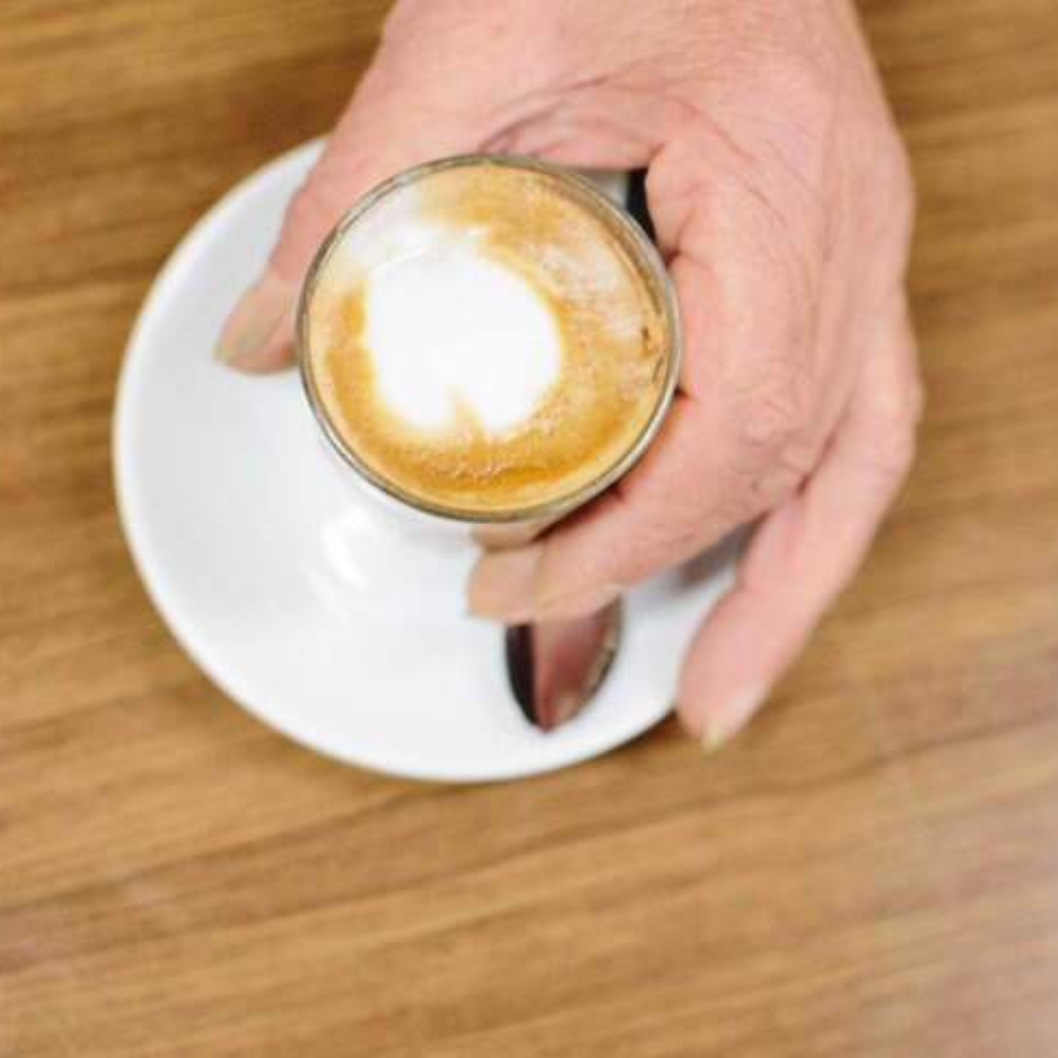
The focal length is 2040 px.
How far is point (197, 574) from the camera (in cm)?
41.8
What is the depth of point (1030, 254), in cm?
47.7
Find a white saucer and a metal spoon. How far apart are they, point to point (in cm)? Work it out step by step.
White saucer: at (334, 552), depth: about 43.9 cm
Metal spoon: at (561, 664), depth: about 42.4 cm
Gap across the image: about 5.5 cm
Depth gap = 43.9 - 42.4 = 1.5 cm
Distance = sqrt(gap across the image^2 + depth gap^2) = sqrt(5.5^2 + 1.5^2) = 5.7 cm
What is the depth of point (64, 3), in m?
0.445
